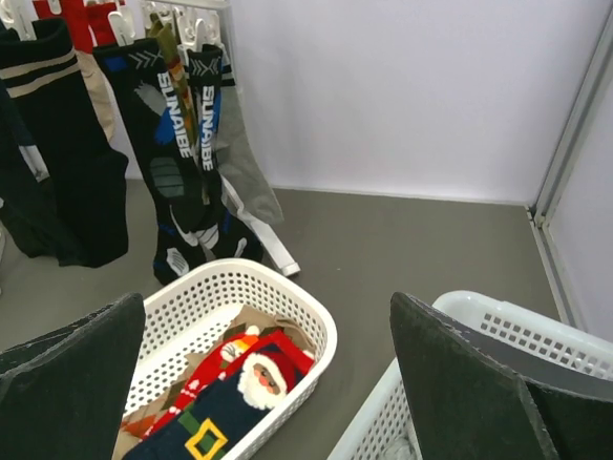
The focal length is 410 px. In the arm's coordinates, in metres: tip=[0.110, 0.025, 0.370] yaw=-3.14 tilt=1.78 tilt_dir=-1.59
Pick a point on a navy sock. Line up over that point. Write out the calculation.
Navy sock: at (194, 444)
Spot straight below the gripper: below the image
Offset right in the image ≈ -0.111 m
Offset up in the image ≈ 0.110 m
Image right, in the arm's axes = (cos(yaw), sin(yaw)) = (cos(-3.14), sin(-3.14)) = (-1.000, -0.002)
Image up, in the arm's axes = (-sin(yaw), cos(yaw)) = (0.002, -1.000)
Move = offset right × image right + offset up × image up = -0.111 × (-1.000, -0.002) + 0.110 × (0.002, -1.000) = (0.111, -0.110) m
Target = tip + move = (0.110, 0.025) + (0.111, -0.110) = (0.221, -0.085) m
Length of the move = √(0.111² + (-0.110)²) = 0.156 m
Lined up already (within 0.02 m)? 0.156 ≥ 0.02, so no
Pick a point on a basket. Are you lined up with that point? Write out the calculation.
Basket: at (257, 271)
Spot straight below the gripper: below the image
Offset right in the image ≈ -0.042 m
Offset up in the image ≈ 0.323 m
Image right, in the arm's axes = (cos(yaw), sin(yaw)) = (cos(-3.14), sin(-3.14)) = (-1.000, -0.002)
Image up, in the arm's axes = (-sin(yaw), cos(yaw)) = (0.002, -1.000)
Move = offset right × image right + offset up × image up = -0.042 × (-1.000, -0.002) + 0.323 × (0.002, -1.000) = (0.043, -0.323) m
Target = tip + move = (0.110, 0.025) + (0.043, -0.323) = (0.153, -0.298) m
Length of the move = √(0.043² + (-0.323)²) = 0.326 m
Lined up (within 0.02 m)? 0.326 ≥ 0.02, so no
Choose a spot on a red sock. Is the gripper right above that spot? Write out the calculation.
Red sock: at (216, 366)
Spot straight below the gripper: below the image
Offset right in the image ≈ -0.099 m
Offset up in the image ≈ 0.214 m
Image right, in the arm's axes = (cos(yaw), sin(yaw)) = (cos(-3.14), sin(-3.14)) = (-1.000, -0.002)
Image up, in the arm's axes = (-sin(yaw), cos(yaw)) = (0.002, -1.000)
Move = offset right × image right + offset up × image up = -0.099 × (-1.000, -0.002) + 0.214 × (0.002, -1.000) = (0.099, -0.214) m
Target = tip + move = (0.110, 0.025) + (0.099, -0.214) = (0.209, -0.189) m
Length of the move = √(0.099² + (-0.214)²) = 0.236 m
Lined up (within 0.02 m)? 0.236 ≥ 0.02, so no
